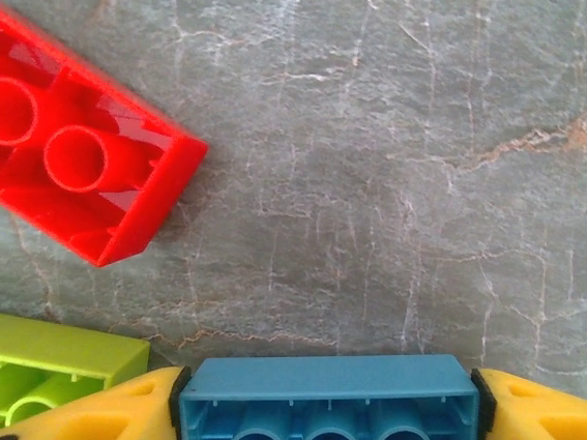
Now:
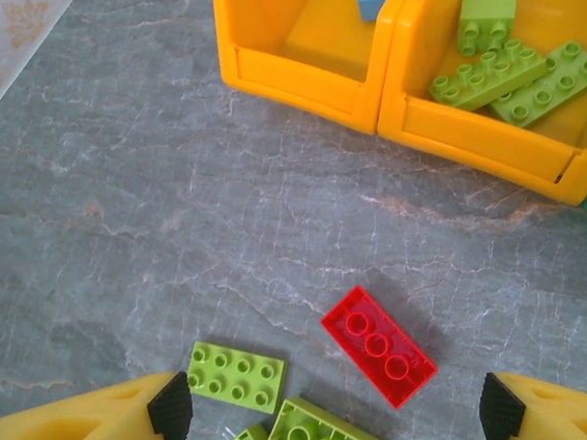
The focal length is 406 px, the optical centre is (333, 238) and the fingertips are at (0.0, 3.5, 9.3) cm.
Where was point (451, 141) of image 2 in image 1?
out of view
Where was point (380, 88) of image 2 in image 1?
out of view
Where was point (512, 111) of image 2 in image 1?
out of view
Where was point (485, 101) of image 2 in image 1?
out of view
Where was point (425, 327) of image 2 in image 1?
[170, 62]
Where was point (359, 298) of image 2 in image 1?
out of view
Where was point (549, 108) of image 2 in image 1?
out of view
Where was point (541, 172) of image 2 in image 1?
out of view
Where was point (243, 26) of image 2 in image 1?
out of view
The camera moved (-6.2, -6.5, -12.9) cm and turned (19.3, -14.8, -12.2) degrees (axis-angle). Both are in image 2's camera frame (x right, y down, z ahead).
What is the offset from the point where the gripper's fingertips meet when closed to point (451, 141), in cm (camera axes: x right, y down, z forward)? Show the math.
Same point in image 1: out of view, so can't triangulate
Estimated depth: about 22.7 cm
Right of the camera = (x - centre x) * depth / focal length = (451 - 333) * 22.7 / 406 = 6.6 cm
Down from the camera = (y - centre y) * depth / focal length = (141 - 238) * 22.7 / 406 = -5.4 cm
From the fingertips = (right, down, depth) - fingertips = (6.6, -5.4, 22.7) - (0.0, 3.5, 9.3) = (6.6, -8.9, 13.4) cm
Is that point where the fingertips would close? no
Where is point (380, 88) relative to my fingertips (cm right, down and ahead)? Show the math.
Same point in image 1: out of view, so can't triangulate
Estimated depth: about 22.9 cm
Right of the camera = (x - centre x) * depth / focal length = (380 - 333) * 22.9 / 406 = 2.7 cm
Down from the camera = (y - centre y) * depth / focal length = (88 - 238) * 22.9 / 406 = -8.5 cm
From the fingertips = (right, down, depth) - fingertips = (2.7, -8.5, 22.9) - (0.0, 3.5, 9.3) = (2.7, -12.0, 13.6) cm
Is that point where the fingertips would close? no
